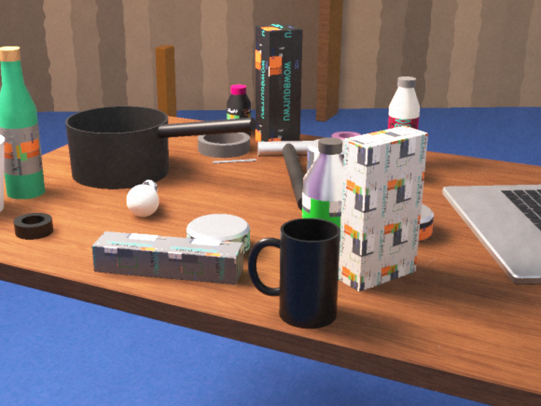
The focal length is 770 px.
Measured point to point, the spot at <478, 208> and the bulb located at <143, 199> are 50 cm apart.
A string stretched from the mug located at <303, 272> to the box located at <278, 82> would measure 64 cm.
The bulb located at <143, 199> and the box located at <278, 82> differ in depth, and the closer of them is the bulb.
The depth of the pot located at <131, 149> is 123 cm.
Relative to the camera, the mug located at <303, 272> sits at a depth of 83 cm.
